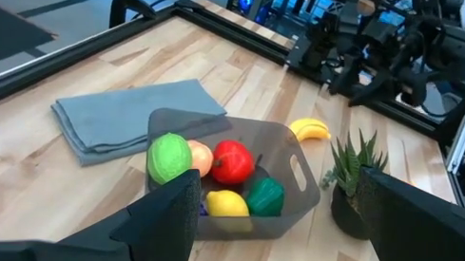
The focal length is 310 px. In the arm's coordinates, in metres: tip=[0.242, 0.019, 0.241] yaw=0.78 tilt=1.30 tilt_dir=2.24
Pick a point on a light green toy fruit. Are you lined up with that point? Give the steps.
Light green toy fruit: at (170, 157)
Going straight down, the gripper lands: below the image
Offset right in the image: about -0.037 m
Offset up in the image: about 0.167 m
Image right, in the arm's axes = (cos(yaw), sin(yaw)) = (cos(0.78), sin(0.78)) = (0.711, 0.703)
Image up, in the arm's axes = (-sin(yaw), cos(yaw)) = (-0.703, 0.711)
Move = offset right * image right + offset up * image up = -0.037 * (0.711, 0.703) + 0.167 * (-0.703, 0.711) = (-0.144, 0.093) m
Goal = tip + move = (0.242, 0.019) + (-0.144, 0.093) = (0.098, 0.112) m
Length of the move = sqrt((-0.144)^2 + 0.093^2) = 0.171 m
Lined up (within 0.02 m)? 0.171 >= 0.02, so no
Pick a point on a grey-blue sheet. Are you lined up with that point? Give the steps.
Grey-blue sheet: at (103, 119)
Going straight down, the gripper lands: below the image
Offset right in the image: about -0.139 m
Offset up in the image: about 0.269 m
Image right, in the arm's axes = (cos(yaw), sin(yaw)) = (cos(0.78), sin(0.78)) = (0.711, 0.703)
Image up, in the arm's axes = (-sin(yaw), cos(yaw)) = (-0.703, 0.711)
Move = offset right * image right + offset up * image up = -0.139 * (0.711, 0.703) + 0.269 * (-0.703, 0.711) = (-0.288, 0.094) m
Goal = tip + move = (0.242, 0.019) + (-0.288, 0.094) = (-0.046, 0.113) m
Length of the move = sqrt((-0.288)^2 + 0.094^2) = 0.303 m
Lined up (within 0.02 m)? 0.303 >= 0.02, so no
